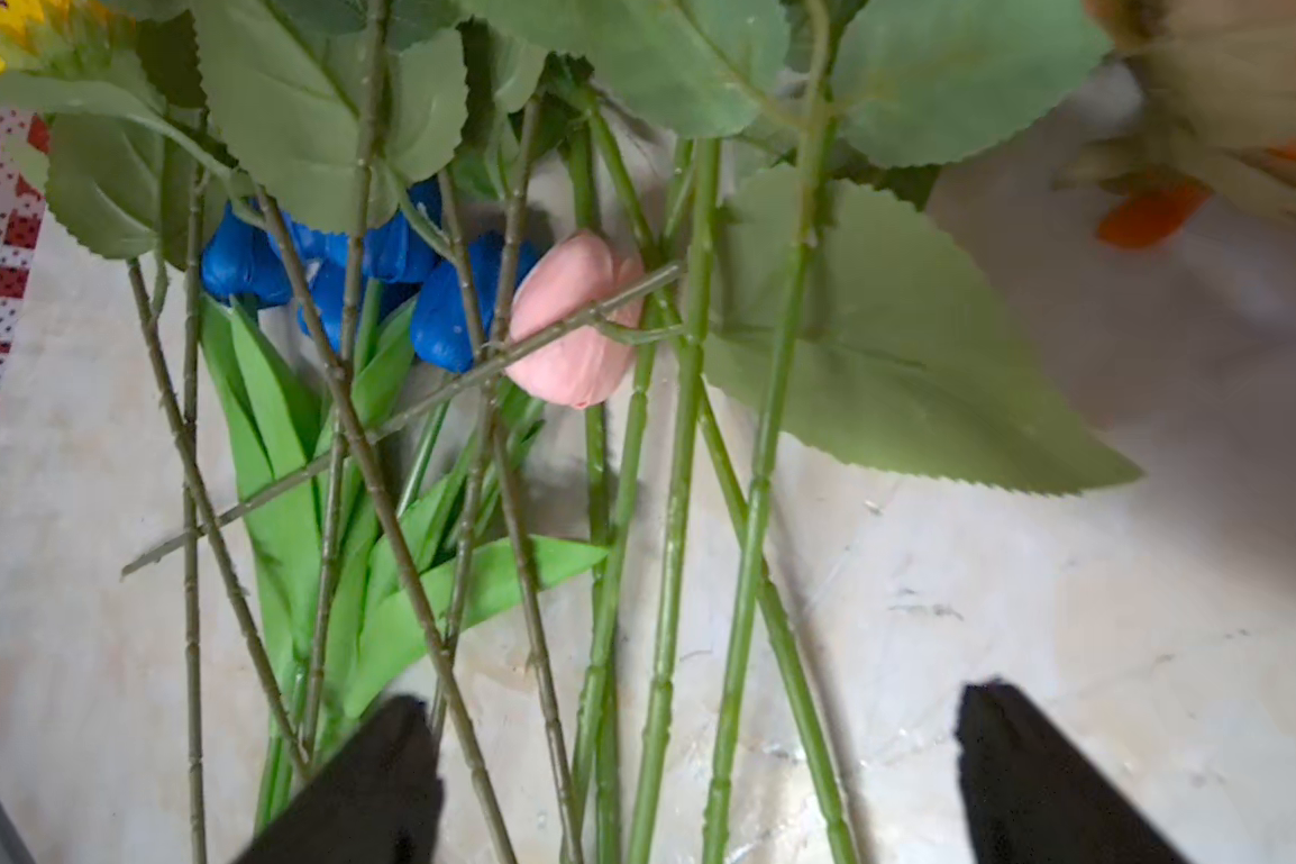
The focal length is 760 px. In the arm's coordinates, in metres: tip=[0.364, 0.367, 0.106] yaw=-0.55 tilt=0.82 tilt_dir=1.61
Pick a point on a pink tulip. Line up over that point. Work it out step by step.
Pink tulip: at (573, 369)
Spot straight below the gripper: (905, 626)
Gap right in the image ≈ -0.075 m
Gap up in the image ≈ 0.057 m
Image right, in the arm's axes = (cos(yaw), sin(yaw)) = (cos(-0.55), sin(-0.55)) = (0.853, -0.523)
Image up, in the arm's axes = (-sin(yaw), cos(yaw)) = (0.523, 0.853)
Move = gap right · image right + gap up · image up = -0.075 · (0.853, -0.523) + 0.057 · (0.523, 0.853) = (-0.034, 0.088) m
Target = tip + move = (0.364, 0.367) + (-0.034, 0.088) = (0.330, 0.455) m
Distance to move = √((-0.034)² + 0.088²) = 0.094 m
Lined up before the move (within 0.02 m)? 0.094 ≥ 0.02, so no
